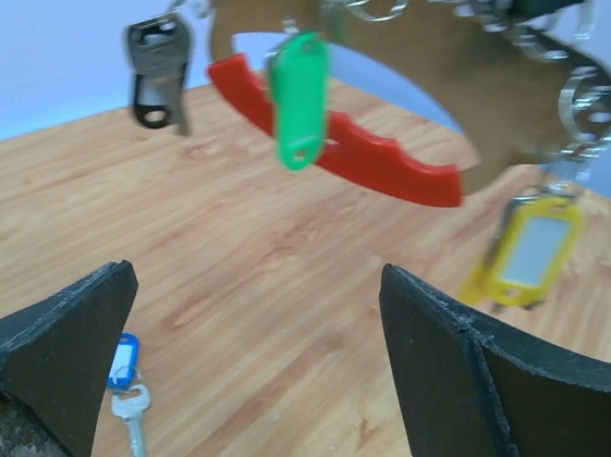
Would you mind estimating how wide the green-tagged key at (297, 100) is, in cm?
1.9 cm.

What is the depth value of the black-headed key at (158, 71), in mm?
172 mm.

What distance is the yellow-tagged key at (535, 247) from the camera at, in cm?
16.5 cm.

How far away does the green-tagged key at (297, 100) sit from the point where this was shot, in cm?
14.9 cm.

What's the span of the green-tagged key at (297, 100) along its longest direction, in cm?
4.4 cm.

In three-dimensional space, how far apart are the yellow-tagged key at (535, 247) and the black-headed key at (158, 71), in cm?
14.9 cm.

